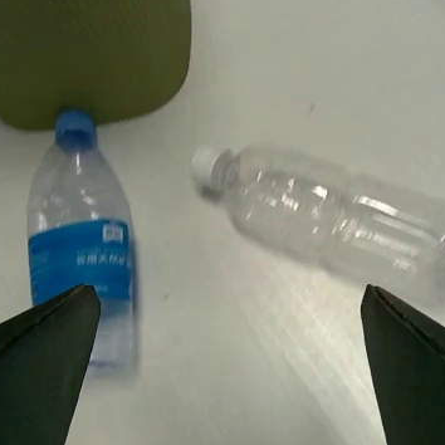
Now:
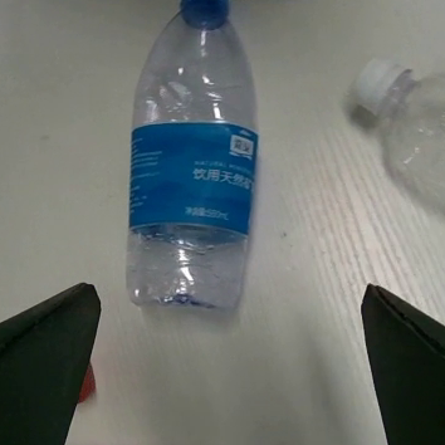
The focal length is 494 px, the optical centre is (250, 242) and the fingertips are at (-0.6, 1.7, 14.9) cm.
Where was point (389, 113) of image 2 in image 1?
[226, 185]
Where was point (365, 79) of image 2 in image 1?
[195, 164]
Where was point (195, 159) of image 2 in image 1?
[77, 249]
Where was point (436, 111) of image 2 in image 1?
[258, 175]
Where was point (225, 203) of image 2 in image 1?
[104, 278]
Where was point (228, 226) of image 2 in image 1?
[110, 297]
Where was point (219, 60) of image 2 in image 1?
[91, 173]
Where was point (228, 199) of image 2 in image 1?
[106, 275]
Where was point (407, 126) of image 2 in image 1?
[241, 191]
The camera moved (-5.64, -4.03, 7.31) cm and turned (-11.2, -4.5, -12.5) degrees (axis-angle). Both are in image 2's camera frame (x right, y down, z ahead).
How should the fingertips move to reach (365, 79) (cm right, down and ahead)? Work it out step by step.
Match in image 1: (195, 164)
Lens distortion: small
Corrected for the turn = (195, 164) rotated by (11.2, 4.5, 12.5) degrees = (262, 55)
Disparity in x = 262 - 365 = -103 px
Pixels from centre = 262 - 250 = 12 px
Depth = (focal length * move right - pixels from centre * move ahead) / disparity = (494 * (-5.64) - 12 * 7.31) / (-103) = (-2786.16 - 87.72) / (-103) = -2873.88 / (-103) = 27.9 cm
Right of the camera = (x - centre x) * depth / focal length = (365 - 250) * 27.9 / 494 = 6.5 cm
Down from the camera = (y - centre y) * depth / focal length = (79 - 242) * 27.9 / 494 = -9.2 cm
From the fingertips = (right, down, depth) - fingertips = (6.5, -9.2, 27.9) - (-0.6, 1.7, 14.9) = (7.1, -10.9, 13.0) cm
Would the fingertips close on that exact spot? no
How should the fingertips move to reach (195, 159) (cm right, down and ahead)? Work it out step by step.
Match in image 1: (77, 249)
Lens distortion: small
Corrected for the turn = (77, 249) rotated by (11.2, 4.5, 12.5) degrees = (129, 119)
Disparity in x = 129 - 195 = -66 px
Pixels from centre = 129 - 250 = -121 px
Depth = (focal length * move right - pixels from centre * move ahead) / disparity = (494 * (-5.64) - (-121) * 7.31) / (-66) = (-2786.16 - (-884.51)) / (-66) = -1901.65 / (-66) = 28.8 cm
Right of the camera = (x - centre x) * depth / focal length = (195 - 250) * 28.8 / 494 = -3.2 cm
Down from the camera = (y - centre y) * depth / focal length = (159 - 242) * 28.8 / 494 = -4.8 cm
From the fingertips = (right, down, depth) - fingertips = (-3.2, -4.8, 28.8) - (-0.6, 1.7, 14.9) = (-2.6, -6.5, 13.9) cm
Would the fingertips close on that exact spot? no
